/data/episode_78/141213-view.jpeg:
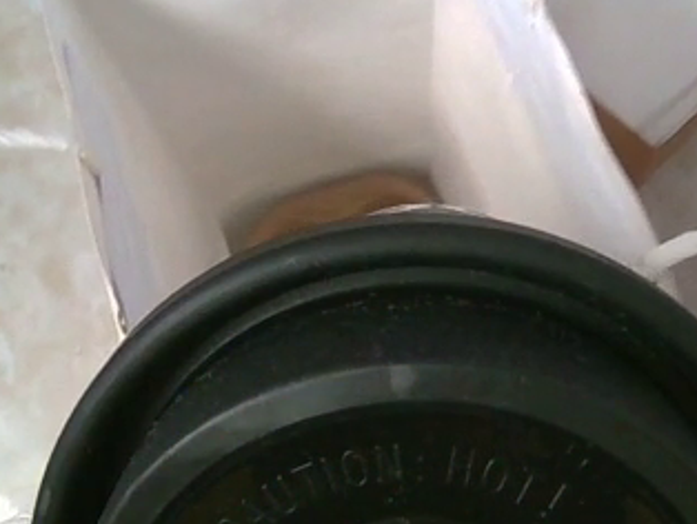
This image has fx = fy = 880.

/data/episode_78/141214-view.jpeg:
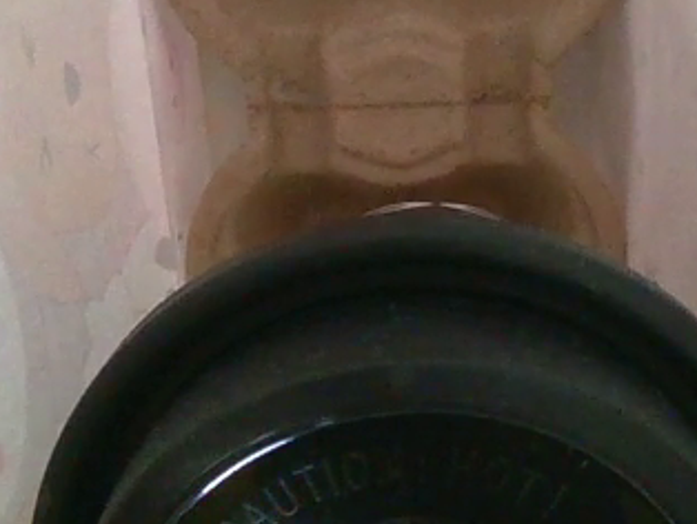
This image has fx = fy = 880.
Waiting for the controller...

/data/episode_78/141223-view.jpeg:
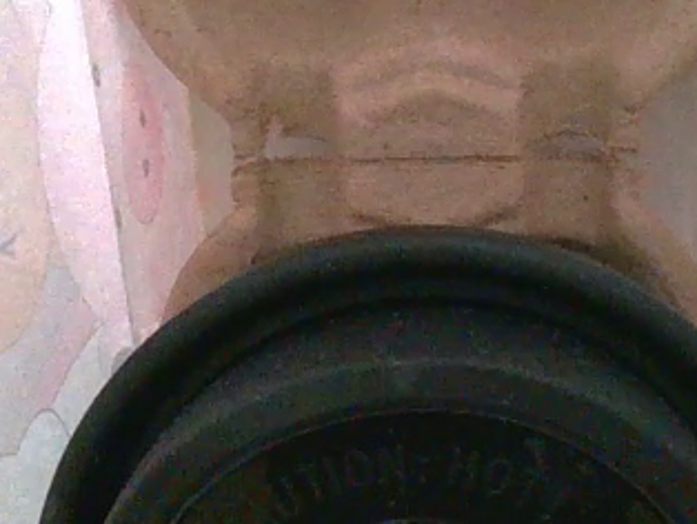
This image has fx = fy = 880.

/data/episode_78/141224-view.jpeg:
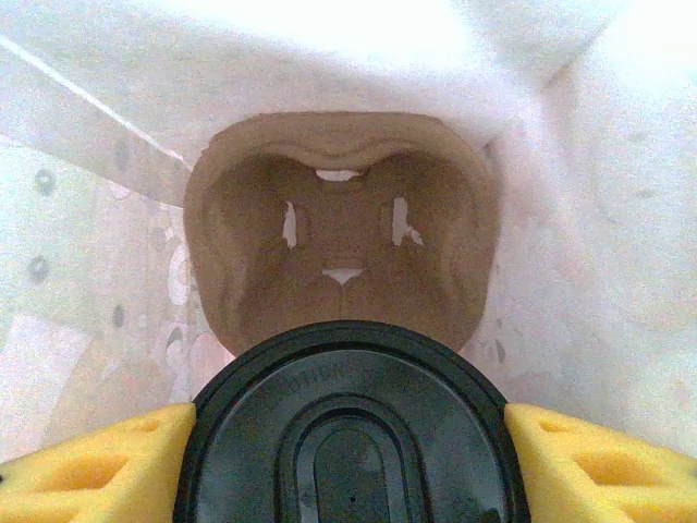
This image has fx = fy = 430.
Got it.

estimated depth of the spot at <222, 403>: 86 millimetres
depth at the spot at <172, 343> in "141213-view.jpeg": 93 millimetres
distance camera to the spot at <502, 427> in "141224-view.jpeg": 85 millimetres
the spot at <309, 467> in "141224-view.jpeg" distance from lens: 82 millimetres
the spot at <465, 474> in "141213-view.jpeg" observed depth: 77 millimetres
